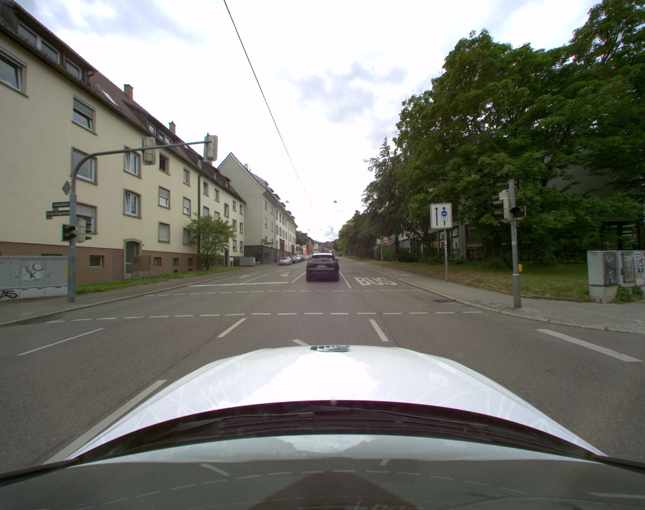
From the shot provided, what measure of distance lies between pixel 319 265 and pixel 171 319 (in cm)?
806

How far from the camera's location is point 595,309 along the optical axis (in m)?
6.09

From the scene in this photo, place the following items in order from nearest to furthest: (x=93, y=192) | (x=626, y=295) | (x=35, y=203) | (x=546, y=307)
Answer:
1. (x=546, y=307)
2. (x=626, y=295)
3. (x=35, y=203)
4. (x=93, y=192)

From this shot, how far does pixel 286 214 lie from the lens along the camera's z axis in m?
58.6

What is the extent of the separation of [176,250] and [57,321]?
1636 cm

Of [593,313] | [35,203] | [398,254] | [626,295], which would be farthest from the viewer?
[398,254]

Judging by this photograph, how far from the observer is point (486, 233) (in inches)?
548

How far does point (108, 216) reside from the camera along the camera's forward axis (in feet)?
49.4

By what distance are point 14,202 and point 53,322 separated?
8442 millimetres

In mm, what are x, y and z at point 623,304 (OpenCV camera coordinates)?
(8052, 1374, 6557)

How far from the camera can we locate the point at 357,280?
583 inches

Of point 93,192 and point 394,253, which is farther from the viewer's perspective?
point 394,253

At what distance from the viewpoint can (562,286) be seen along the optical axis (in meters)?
8.26

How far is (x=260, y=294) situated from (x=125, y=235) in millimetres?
12933

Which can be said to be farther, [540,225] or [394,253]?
[394,253]

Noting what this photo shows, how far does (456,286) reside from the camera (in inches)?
421

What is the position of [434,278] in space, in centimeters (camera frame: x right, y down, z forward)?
(606, 140, 1360)

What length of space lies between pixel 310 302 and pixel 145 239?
16585mm

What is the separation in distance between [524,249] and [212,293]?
26.9 meters

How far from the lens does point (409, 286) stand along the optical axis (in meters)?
11.9

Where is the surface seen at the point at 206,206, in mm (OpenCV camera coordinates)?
(-13586, -5234, 27286)

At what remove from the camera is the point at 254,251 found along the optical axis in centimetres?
3707
